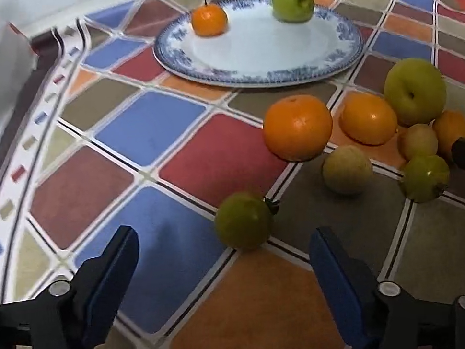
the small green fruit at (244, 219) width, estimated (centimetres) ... 2.7
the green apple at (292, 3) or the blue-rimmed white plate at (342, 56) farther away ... green apple
